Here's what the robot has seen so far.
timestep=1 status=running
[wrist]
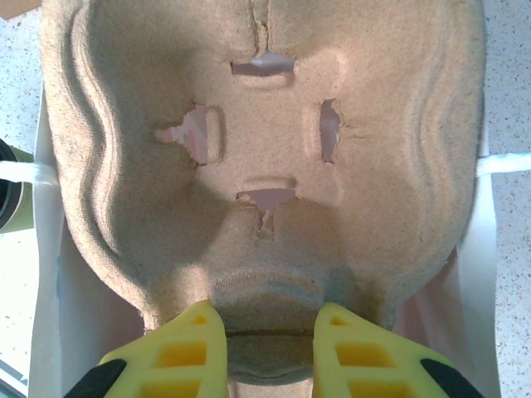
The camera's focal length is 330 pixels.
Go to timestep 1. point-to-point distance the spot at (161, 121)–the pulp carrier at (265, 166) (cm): 4.0
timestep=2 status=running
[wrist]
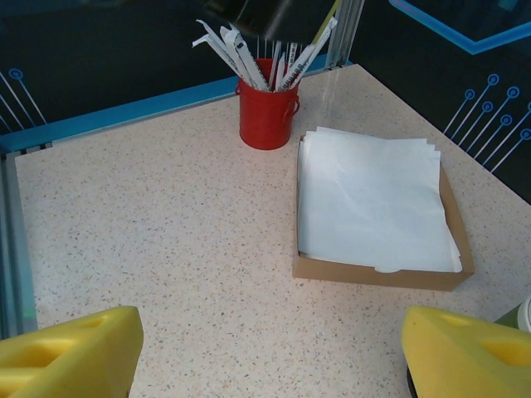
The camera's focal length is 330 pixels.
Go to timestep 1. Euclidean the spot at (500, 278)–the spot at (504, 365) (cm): 8.9
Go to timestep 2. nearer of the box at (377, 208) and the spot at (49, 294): spot at (49, 294)
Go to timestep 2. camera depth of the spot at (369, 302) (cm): 40.6
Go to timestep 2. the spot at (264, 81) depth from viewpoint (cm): 46.7
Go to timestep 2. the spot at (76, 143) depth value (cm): 54.1
